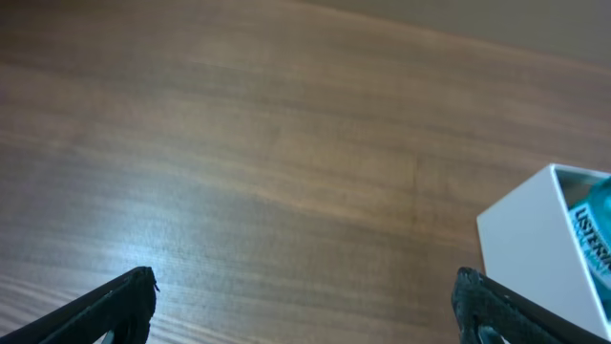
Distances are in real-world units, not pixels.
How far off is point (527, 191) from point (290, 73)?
302 mm
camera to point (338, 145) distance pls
357 mm
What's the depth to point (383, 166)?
347 mm
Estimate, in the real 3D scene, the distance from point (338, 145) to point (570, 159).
297 mm
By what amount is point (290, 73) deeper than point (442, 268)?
129 mm
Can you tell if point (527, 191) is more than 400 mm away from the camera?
no
